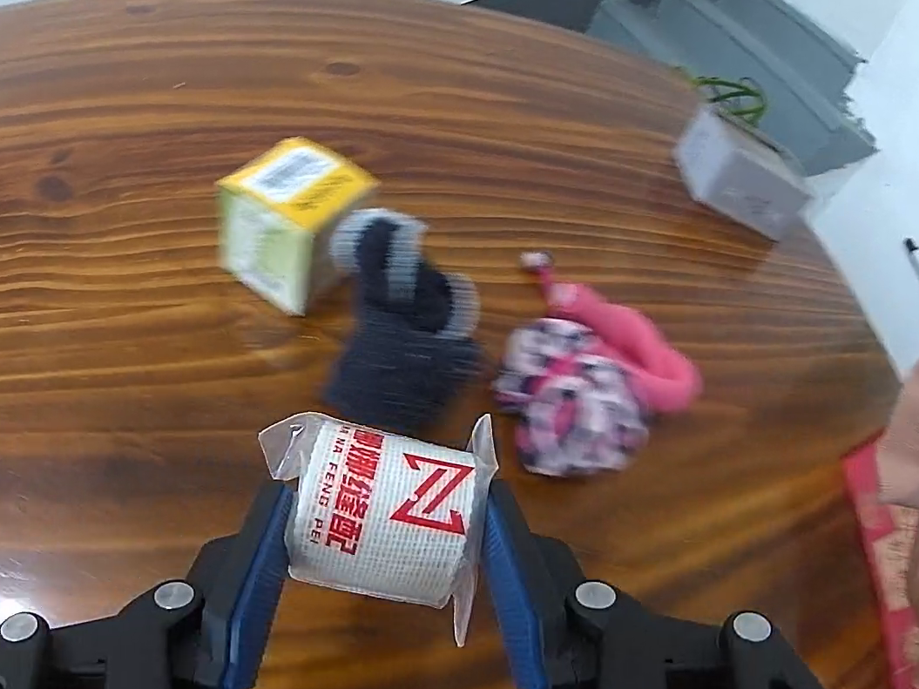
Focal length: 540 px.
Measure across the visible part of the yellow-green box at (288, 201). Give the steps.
True size ≈ 7.0 cm
Opposite edges: (249, 289), (316, 143)
Apparent size = √((316 - 249)² + (289 - 143)²) = 161 px
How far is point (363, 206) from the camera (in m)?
0.215
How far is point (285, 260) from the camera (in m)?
0.204
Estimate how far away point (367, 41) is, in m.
0.400
